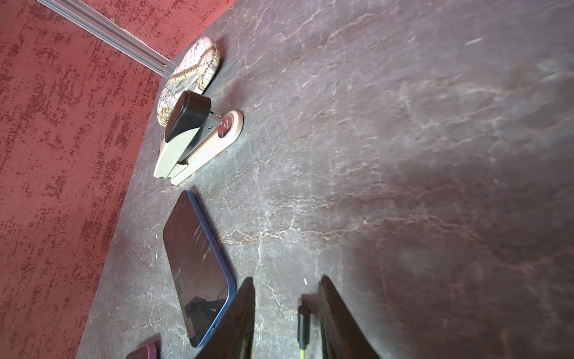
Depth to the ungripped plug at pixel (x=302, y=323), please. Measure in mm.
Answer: 121
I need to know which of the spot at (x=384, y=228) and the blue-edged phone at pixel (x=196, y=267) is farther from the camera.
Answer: blue-edged phone at pixel (x=196, y=267)
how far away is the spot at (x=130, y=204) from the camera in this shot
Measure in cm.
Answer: 42.2
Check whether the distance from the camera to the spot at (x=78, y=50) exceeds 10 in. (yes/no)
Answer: Yes.
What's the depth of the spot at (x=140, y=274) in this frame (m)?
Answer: 0.306
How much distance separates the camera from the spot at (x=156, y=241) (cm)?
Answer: 29.9
